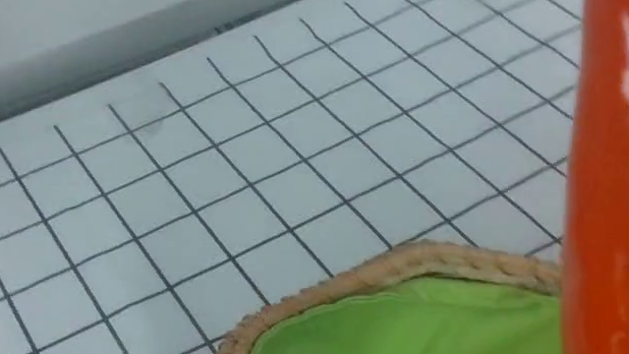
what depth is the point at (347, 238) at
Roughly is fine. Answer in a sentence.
The depth of the point at (347, 238) is 55 cm.

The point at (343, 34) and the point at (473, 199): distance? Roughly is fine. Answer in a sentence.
Taking depth into account, the point at (343, 34) and the point at (473, 199) are 21 cm apart.

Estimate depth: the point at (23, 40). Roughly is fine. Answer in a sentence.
As far as I can tell, the point at (23, 40) is 73 cm from the camera.

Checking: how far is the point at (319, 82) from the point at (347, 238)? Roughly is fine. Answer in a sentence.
The straight-line distance between the point at (319, 82) and the point at (347, 238) is 16 cm.

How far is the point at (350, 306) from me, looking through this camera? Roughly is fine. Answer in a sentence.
The camera is separated from the point at (350, 306) by 34 cm.

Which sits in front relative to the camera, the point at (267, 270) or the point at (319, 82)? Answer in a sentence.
In the comparison between the point at (267, 270) and the point at (319, 82), the closer to the camera is the point at (267, 270).

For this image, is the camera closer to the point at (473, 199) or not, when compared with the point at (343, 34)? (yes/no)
yes

